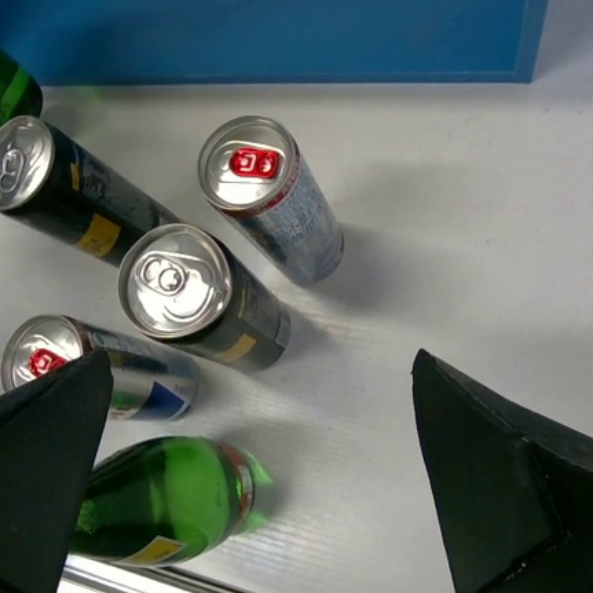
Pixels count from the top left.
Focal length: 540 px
The beverage at (x=189, y=295) is how far from the slim can at (x=256, y=178)? A rough figure will do.
Answer: around 7 cm
Check whether the slim can at (x=256, y=178) measures more than 3.2 cm from side to side.
Answer: yes
So how far away from us is the slim can at (x=256, y=178) in this picture? A rough figure will do.
Answer: around 26 cm
Depth to the beverage at (x=189, y=295), please. A rough figure will do.
Answer: around 24 cm
